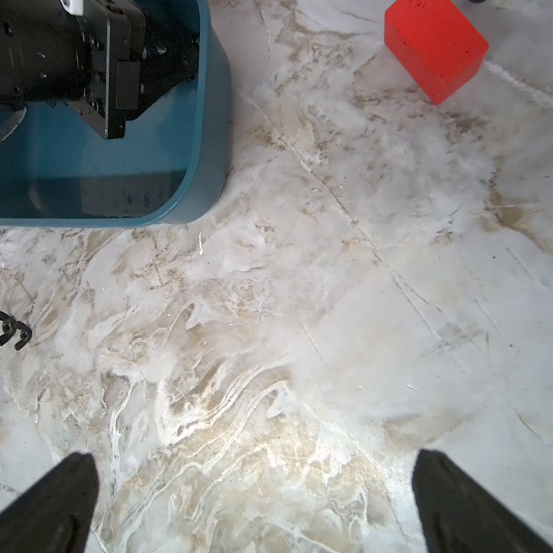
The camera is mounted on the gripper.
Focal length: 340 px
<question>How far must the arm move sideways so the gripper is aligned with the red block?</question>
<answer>About 0.099 metres right.</answer>
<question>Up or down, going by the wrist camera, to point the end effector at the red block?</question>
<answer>That's a move up.</answer>
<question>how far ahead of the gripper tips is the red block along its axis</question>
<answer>0.168 metres ahead.</answer>
